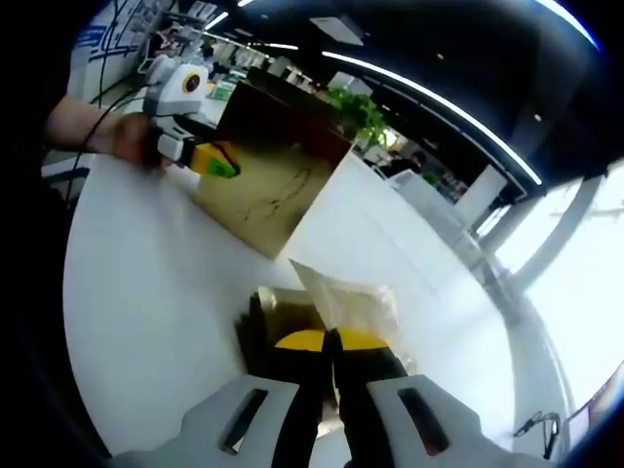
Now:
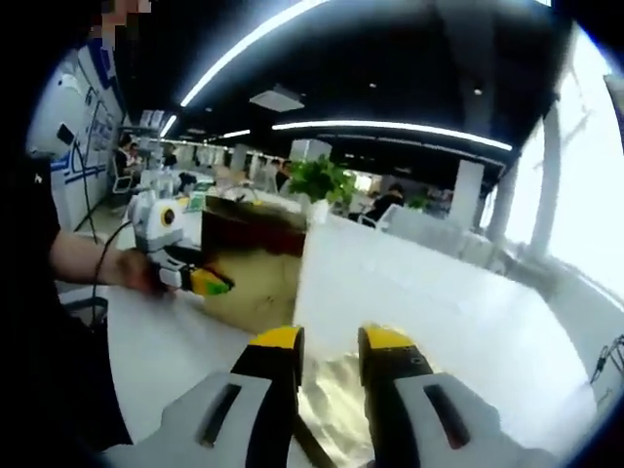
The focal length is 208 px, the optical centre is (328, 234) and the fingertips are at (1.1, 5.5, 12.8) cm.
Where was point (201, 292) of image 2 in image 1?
[199, 169]
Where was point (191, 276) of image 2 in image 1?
[195, 148]
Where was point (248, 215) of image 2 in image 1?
[292, 97]
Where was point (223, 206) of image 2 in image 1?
[266, 83]
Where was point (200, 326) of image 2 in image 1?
[184, 212]
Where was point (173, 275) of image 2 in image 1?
[173, 144]
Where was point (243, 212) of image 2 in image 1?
[287, 92]
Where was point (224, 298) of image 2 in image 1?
[223, 187]
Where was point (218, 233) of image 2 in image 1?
[246, 110]
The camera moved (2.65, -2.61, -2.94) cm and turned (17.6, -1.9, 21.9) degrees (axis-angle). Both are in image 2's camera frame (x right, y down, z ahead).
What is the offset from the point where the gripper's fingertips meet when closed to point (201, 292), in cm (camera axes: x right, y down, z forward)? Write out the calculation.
Match in image 1: (199, 169)
Lens distortion: too large to triangulate
Depth ≈ 20.6 cm
Right of the camera ≈ -15.1 cm
Down from the camera ≈ 6.9 cm
From the fingertips = (right, down, depth) - fingertips = (-15.1, 6.9, 20.6) - (1.1, 5.5, 12.8) = (-16.2, 1.4, 7.8) cm
Would closing now pinch that exact spot? no
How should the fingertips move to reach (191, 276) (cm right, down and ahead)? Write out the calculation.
Match in image 1: (195, 148)
Lens distortion: too large to triangulate
Depth ≈ 20.4 cm
Right of the camera ≈ -16.3 cm
Down from the camera ≈ 5.0 cm
From the fingertips = (right, down, depth) - fingertips = (-16.3, 5.0, 20.4) - (1.1, 5.5, 12.8) = (-17.4, -0.5, 7.6) cm
Would closing now pinch that exact spot? no
